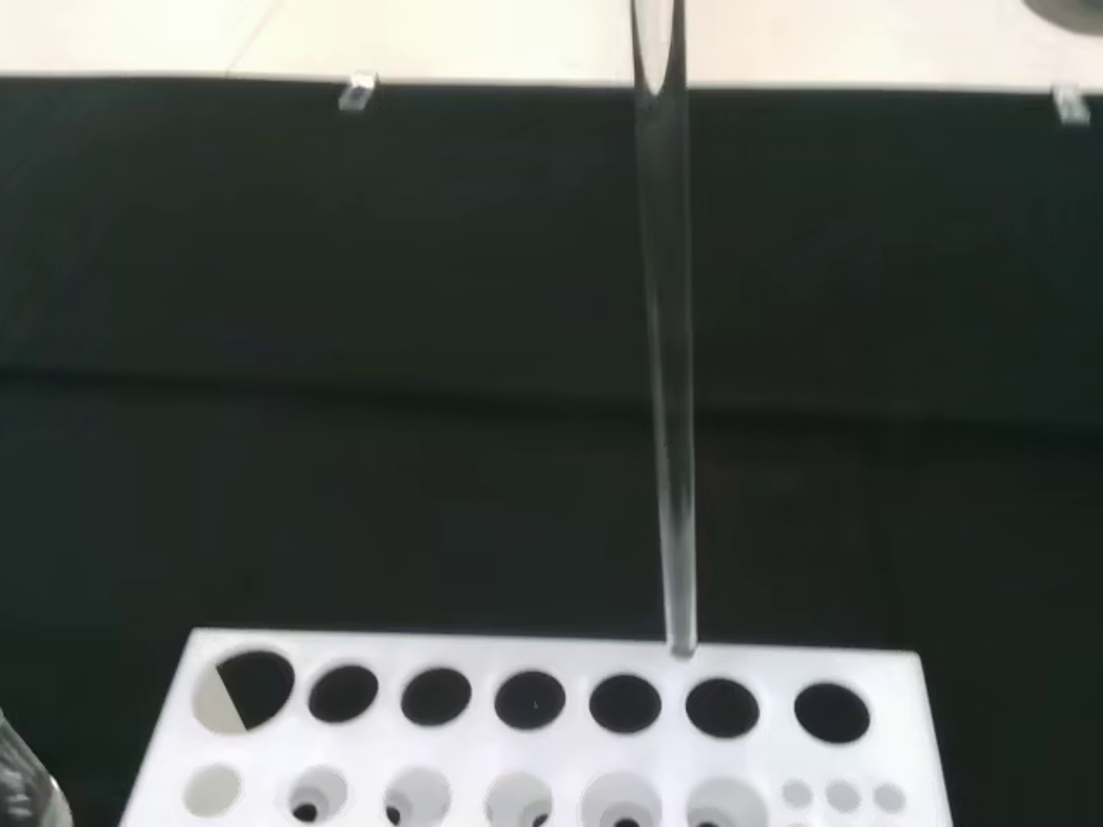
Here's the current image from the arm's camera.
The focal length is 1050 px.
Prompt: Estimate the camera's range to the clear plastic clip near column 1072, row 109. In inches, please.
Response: 28.3 inches.

